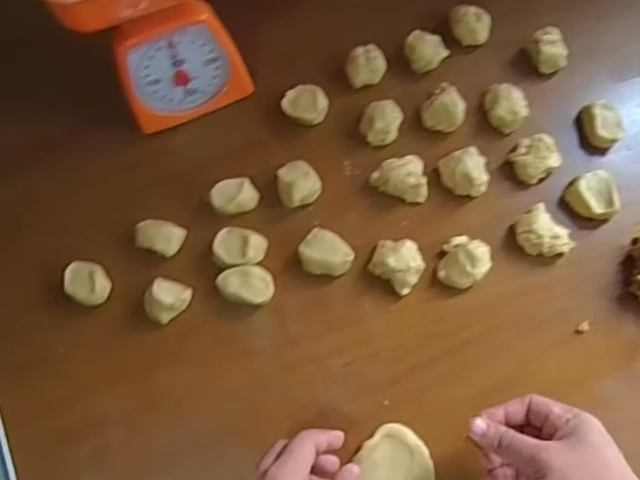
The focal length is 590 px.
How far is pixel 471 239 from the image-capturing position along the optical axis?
0.560 m

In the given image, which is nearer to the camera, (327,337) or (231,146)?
(327,337)

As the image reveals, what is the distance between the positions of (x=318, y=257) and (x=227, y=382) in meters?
0.136

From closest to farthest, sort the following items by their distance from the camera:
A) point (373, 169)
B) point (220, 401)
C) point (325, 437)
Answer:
1. point (325, 437)
2. point (220, 401)
3. point (373, 169)

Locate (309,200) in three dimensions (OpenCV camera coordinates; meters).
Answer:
(-0.010, -0.038, 0.571)

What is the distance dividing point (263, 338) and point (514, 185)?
0.918 feet

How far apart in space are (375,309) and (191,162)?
233 millimetres

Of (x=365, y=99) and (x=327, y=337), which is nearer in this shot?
(x=327, y=337)

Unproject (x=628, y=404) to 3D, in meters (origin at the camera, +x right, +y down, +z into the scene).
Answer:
(0.264, 0.141, 0.510)

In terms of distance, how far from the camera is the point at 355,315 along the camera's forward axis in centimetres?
54.1

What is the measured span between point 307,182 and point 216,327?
159mm

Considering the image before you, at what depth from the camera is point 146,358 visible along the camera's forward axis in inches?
20.81

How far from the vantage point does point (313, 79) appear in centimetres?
61.5

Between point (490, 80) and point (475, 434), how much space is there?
35.4 cm

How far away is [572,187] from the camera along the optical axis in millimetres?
561

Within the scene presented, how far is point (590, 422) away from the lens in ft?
1.415

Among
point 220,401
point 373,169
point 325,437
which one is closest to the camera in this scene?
point 325,437

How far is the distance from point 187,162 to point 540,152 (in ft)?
1.124

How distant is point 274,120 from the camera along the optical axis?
600 millimetres

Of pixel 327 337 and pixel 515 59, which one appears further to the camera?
pixel 515 59

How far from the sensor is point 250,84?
0.608 meters

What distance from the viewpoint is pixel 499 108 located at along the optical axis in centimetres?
58.8

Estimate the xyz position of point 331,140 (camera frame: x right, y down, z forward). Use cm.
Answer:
(1.2, -10.0, 59.5)
